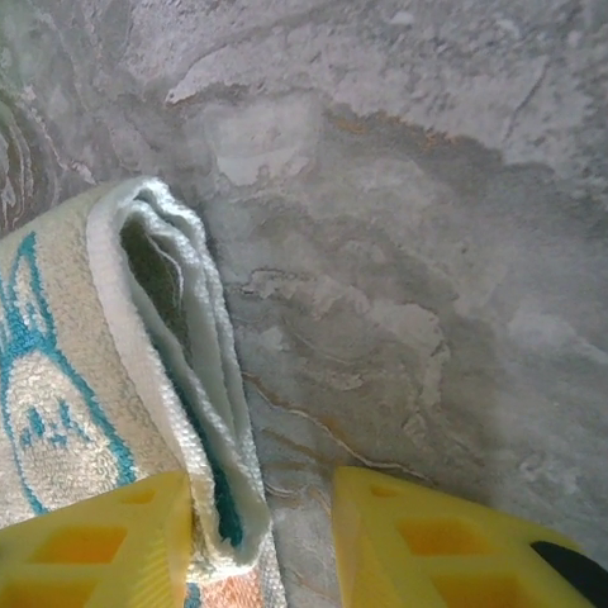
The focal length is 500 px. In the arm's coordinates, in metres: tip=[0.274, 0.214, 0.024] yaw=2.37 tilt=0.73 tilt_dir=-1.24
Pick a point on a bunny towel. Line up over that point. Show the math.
Bunny towel: at (65, 373)
Going straight down, the gripper lands at: (261, 491)
Offset right in the image ≈ -0.041 m
Offset up in the image ≈ 0.020 m
Image right, in the arm's axes = (cos(yaw), sin(yaw)) = (cos(2.37), sin(2.37)) = (-0.717, 0.697)
Image up, in the arm's axes = (-sin(yaw), cos(yaw)) = (-0.697, -0.717)
Move = offset right * image right + offset up * image up = -0.041 * (-0.717, 0.697) + 0.020 * (-0.697, -0.717) = (0.015, -0.043) m
Goal = tip + move = (0.274, 0.214) + (0.015, -0.043) = (0.289, 0.171) m
Length of the move = sqrt(0.015^2 + (-0.043)^2) = 0.046 m
Lined up already (within 0.02 m)? 0.046 >= 0.02, so no
